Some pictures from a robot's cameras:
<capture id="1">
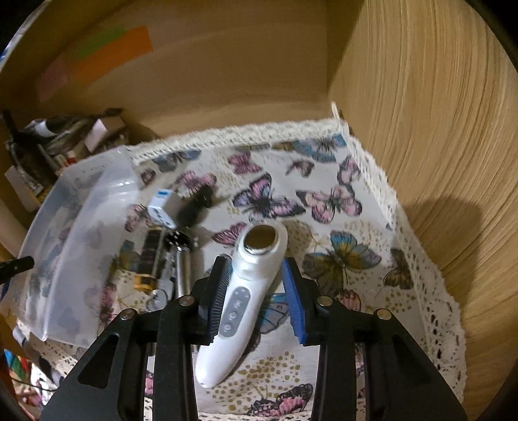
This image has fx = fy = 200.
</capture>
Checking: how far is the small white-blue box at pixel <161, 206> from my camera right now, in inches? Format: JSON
{"result_in": 7.8}
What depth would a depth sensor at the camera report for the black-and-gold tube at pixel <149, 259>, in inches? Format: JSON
{"result_in": 7.4}
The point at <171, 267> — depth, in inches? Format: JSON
{"result_in": 7.3}
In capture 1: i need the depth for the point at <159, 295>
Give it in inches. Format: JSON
{"result_in": 6.6}
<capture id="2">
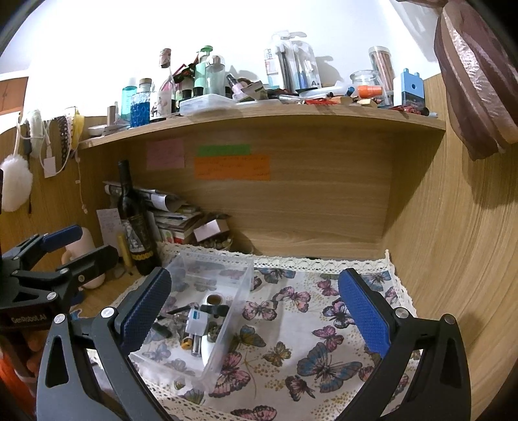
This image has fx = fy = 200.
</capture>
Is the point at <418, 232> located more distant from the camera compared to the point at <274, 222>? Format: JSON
{"result": false}
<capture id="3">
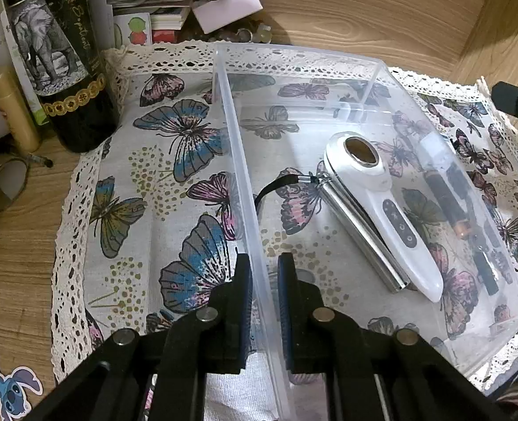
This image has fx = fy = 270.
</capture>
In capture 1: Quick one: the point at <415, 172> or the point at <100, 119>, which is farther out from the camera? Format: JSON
{"result": "point at <100, 119>"}
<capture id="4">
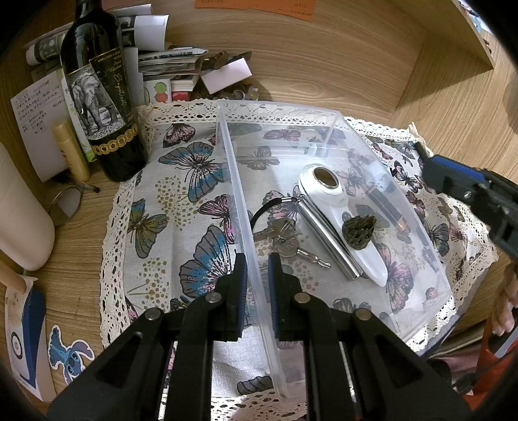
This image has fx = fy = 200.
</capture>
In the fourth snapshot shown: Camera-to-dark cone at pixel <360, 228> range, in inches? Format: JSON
{"result_in": 6.8}
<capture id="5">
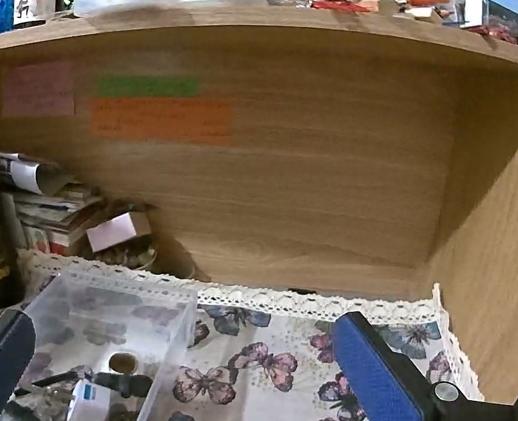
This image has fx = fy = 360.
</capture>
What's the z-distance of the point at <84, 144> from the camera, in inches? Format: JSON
{"result_in": 19.4}
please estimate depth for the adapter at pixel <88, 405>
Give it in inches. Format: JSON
{"result_in": 9.0}
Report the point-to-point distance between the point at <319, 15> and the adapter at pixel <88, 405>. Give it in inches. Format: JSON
{"result_in": 13.5}
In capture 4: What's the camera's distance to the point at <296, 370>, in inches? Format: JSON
{"result_in": 4.7}
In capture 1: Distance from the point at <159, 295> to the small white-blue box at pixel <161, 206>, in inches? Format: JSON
{"result_in": 3.6}
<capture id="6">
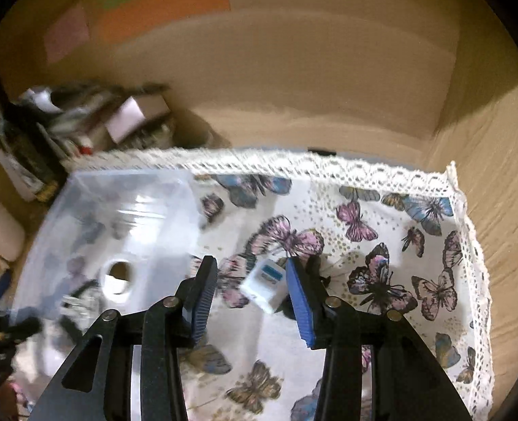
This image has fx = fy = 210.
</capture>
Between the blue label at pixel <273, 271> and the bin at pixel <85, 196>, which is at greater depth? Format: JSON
{"result": "bin"}
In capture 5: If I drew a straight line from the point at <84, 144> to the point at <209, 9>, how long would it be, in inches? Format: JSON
{"result_in": 14.1}
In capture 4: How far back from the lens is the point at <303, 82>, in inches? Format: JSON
{"result_in": 13.6}
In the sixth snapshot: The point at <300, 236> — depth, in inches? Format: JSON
{"result_in": 8.2}
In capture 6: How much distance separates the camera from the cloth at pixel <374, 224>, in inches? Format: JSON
{"result_in": 8.2}
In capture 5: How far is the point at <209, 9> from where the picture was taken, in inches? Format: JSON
{"result_in": 8.9}
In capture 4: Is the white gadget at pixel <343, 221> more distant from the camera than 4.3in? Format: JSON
{"result": true}
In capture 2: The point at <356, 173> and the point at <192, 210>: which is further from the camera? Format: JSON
{"result": "point at <192, 210>"}
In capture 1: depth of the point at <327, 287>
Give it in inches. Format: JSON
{"result_in": 6.0}
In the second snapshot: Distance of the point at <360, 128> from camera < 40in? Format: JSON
{"result": true}
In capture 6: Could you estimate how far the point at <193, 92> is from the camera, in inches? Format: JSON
{"result_in": 10.5}
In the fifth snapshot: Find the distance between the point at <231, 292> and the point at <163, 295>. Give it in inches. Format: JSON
{"result_in": 3.6}
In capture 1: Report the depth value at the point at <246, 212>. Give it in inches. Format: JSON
{"result_in": 8.9}
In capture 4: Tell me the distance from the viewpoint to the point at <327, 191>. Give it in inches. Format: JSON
{"result_in": 7.5}
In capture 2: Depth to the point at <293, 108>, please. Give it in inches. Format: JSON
{"result_in": 9.2}
